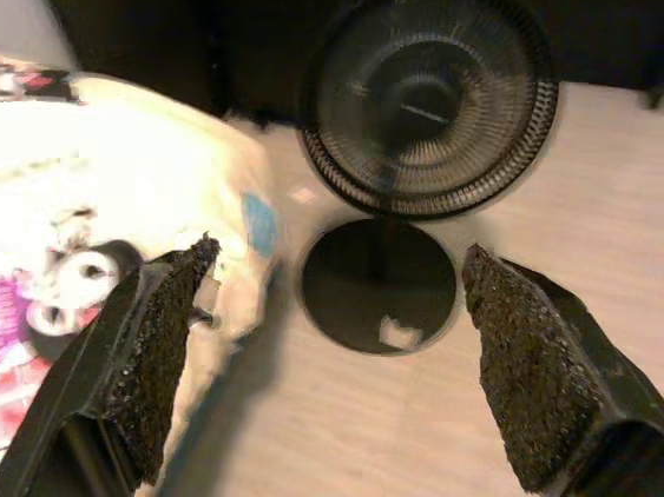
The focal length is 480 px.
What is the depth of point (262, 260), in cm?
64.5
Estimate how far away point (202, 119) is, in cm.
74.1
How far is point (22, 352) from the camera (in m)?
0.446
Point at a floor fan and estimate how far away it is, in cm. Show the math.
Pixel: (428, 95)
Opposite edges: (304, 80), (505, 189)
Size in pixels = sqrt((505 - 304)^2 + (189 - 80)^2) = 229 px
Actual size: about 31.5 cm
Distance from the camera = focal length * actual size / size in pixels = 480 * 31.5 / 229 = 66.0 cm
